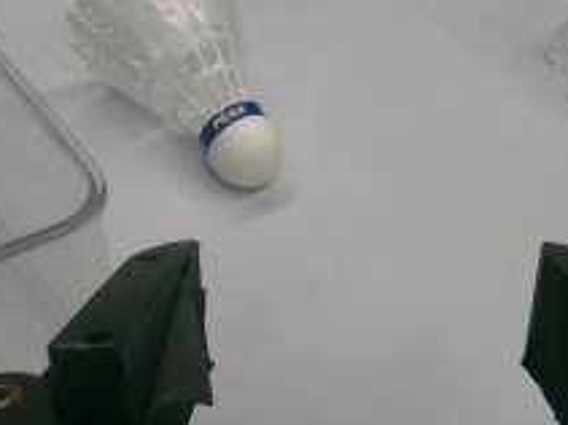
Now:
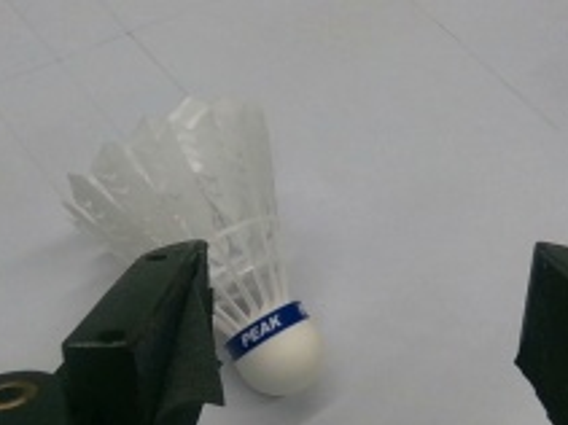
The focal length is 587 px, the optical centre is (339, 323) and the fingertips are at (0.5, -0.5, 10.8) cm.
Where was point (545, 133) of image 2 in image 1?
[468, 51]
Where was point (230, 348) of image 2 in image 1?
[204, 135]
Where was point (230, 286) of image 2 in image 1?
[200, 83]
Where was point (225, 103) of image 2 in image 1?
out of view
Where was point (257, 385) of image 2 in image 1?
[224, 175]
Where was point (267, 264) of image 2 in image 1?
[231, 70]
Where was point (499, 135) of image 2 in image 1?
[430, 50]
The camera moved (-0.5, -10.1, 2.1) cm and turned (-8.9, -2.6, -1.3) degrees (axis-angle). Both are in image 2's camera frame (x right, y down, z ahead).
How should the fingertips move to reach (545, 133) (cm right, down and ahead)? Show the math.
Same point in image 1: (468, 51)
Lens distortion: small
With the camera's turn undone = (468, 51) rotated by (8.9, 2.6, 1.3) degrees = (517, -70)
Disparity in y = -70 - 133 = -203 px
Pixels from centre = -70 - 323 = -393 px
Depth = (focal length * move down - pixels from centre * move ahead) / disparity = (587 * (-10.1) - (-393) * 2.1) / (-203) = (-5928.7 - (-825.3)) / (-203) = -5103.4 / (-203) = 25.1 cm
Right of the camera = (x - centre x) * depth / focal length = (545 - 339) * 25.1 / 587 = 8.8 cm
Down from the camera = (y - centre y) * depth / focal length = (133 - 323) * 25.1 / 587 = -8.1 cm
From the fingertips = (right, down, depth) - fingertips = (8.8, -8.1, 25.1) - (0.5, -0.5, 10.8) = (8.3, -7.6, 14.3) cm
Between the fingers? no
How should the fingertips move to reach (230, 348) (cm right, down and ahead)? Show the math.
Same point in image 1: (204, 135)
Lens distortion: small
With the camera's turn undone = (204, 135) rotated by (8.9, 2.6, 1.3) degrees = (230, 28)
Disparity in y = 28 - 348 = -320 px
Pixels from centre = 28 - 323 = -295 px
Depth = (focal length * move down - pixels from centre * move ahead) / disparity = (587 * (-10.1) - (-295) * 2.1) / (-320) = (-5928.7 - (-619.5)) / (-320) = -5309.2 / (-320) = 16.6 cm
Right of the camera = (x - centre x) * depth / focal length = (230 - 339) * 16.6 / 587 = -3.1 cm
Down from the camera = (y - centre y) * depth / focal length = (348 - 323) * 16.6 / 587 = 0.7 cm
From the fingertips = (right, down, depth) - fingertips = (-3.1, 0.7, 16.6) - (0.5, -0.5, 10.8) = (-3.6, 1.2, 5.8) cm
Between the fingers? no
